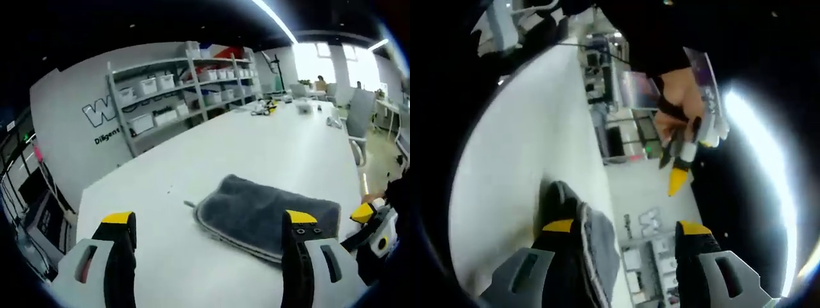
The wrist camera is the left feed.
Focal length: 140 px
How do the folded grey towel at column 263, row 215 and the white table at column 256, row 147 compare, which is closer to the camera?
The folded grey towel, I think.
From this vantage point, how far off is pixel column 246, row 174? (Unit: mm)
Estimated at 446mm.
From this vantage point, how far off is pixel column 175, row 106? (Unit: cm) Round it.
The camera is 292cm from pixel column 175, row 106.
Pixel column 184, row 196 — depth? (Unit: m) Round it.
0.43m.
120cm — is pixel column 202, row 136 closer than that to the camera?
Yes
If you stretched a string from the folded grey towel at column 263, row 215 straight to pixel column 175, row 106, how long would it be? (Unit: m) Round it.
Estimated: 3.04m.
